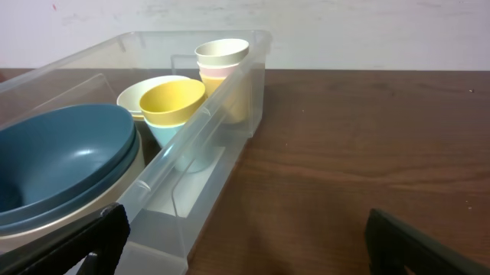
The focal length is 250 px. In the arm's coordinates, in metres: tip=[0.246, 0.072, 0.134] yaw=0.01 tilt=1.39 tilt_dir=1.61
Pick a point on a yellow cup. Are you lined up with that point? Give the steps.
Yellow cup: at (172, 100)
Spot straight below the gripper: below the picture
Offset right in the picture ≈ -0.090 m
Offset up in the picture ≈ 0.205 m
Picture right, in the arm's axes = (cos(yaw), sin(yaw)) = (cos(0.01), sin(0.01)) = (1.000, 0.010)
Picture up, in the arm's axes = (-sin(yaw), cos(yaw)) = (-0.010, 1.000)
Move = offset right × picture right + offset up × picture up = -0.090 × (1.000, 0.010) + 0.205 × (-0.010, 1.000) = (-0.092, 0.204) m
New position = tip + move = (0.246, 0.072) + (-0.092, 0.204) = (0.154, 0.276) m
Length of the move = √((-0.092)² + 0.204²) = 0.224 m
Lined up (within 0.02 m)? 0.224 ≥ 0.02, so no
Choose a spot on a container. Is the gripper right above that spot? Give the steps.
Container: at (169, 198)
Spot straight below the gripper: below the picture
Offset right in the picture ≈ -0.057 m
Offset up in the picture ≈ 0.058 m
Picture right, in the arm's axes = (cos(yaw), sin(yaw)) = (cos(0.01), sin(0.01)) = (1.000, 0.010)
Picture up, in the arm's axes = (-sin(yaw), cos(yaw)) = (-0.010, 1.000)
Move = offset right × picture right + offset up × picture up = -0.057 × (1.000, 0.010) + 0.058 × (-0.010, 1.000) = (-0.058, 0.057) m
New position = tip + move = (0.246, 0.072) + (-0.058, 0.057) = (0.188, 0.129) m
Length of the move = √((-0.058)² + 0.057²) = 0.081 m
Lined up (within 0.02 m)? 0.081 ≥ 0.02, so no
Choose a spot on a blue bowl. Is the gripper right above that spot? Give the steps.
Blue bowl: at (63, 147)
Spot straight below the gripper: below the picture
Offset right in the picture ≈ -0.238 m
Offset up in the picture ≈ 0.184 m
Picture right, in the arm's axes = (cos(yaw), sin(yaw)) = (cos(0.01), sin(0.01)) = (1.000, 0.010)
Picture up, in the arm's axes = (-sin(yaw), cos(yaw)) = (-0.010, 1.000)
Move = offset right × picture right + offset up × picture up = -0.238 × (1.000, 0.010) + 0.184 × (-0.010, 1.000) = (-0.240, 0.182) m
New position = tip + move = (0.246, 0.072) + (-0.240, 0.182) = (0.006, 0.254) m
Length of the move = √((-0.240)² + 0.182²) = 0.301 m
Lined up (within 0.02 m)? 0.301 ≥ 0.02, so no
